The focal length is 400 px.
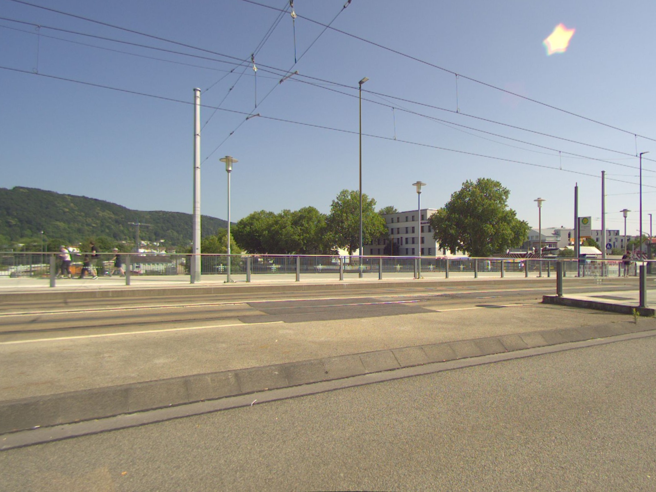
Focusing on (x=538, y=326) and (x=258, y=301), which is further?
(x=258, y=301)

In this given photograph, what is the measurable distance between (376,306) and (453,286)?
645 centimetres

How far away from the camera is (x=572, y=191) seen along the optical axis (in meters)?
49.2

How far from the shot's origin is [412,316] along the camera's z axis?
769 cm

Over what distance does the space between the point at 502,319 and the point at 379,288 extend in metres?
6.08

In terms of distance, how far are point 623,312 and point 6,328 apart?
11501 mm

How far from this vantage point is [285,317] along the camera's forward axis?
7469 millimetres

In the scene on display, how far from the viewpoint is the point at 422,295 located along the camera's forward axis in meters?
11.7

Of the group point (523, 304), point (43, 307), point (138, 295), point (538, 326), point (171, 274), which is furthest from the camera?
point (171, 274)

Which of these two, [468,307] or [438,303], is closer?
[468,307]

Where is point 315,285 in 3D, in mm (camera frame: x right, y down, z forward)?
(-424, 1332, 14145)

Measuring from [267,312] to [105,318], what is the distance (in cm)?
283

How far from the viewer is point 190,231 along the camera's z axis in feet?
70.3

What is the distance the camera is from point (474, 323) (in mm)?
7108

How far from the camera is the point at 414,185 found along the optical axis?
1927 centimetres

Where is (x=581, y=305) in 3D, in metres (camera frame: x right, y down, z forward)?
(6.31, 1.42, 9.68)

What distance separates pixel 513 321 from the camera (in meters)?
7.31

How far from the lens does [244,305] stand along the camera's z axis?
9309mm

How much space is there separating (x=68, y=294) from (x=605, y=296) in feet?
45.3

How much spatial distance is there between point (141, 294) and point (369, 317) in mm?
6983

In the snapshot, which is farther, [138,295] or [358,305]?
[138,295]

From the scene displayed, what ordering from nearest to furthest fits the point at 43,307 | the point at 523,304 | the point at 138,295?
the point at 43,307, the point at 523,304, the point at 138,295

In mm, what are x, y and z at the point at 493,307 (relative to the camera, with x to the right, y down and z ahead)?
(3760, 1349, 8926)
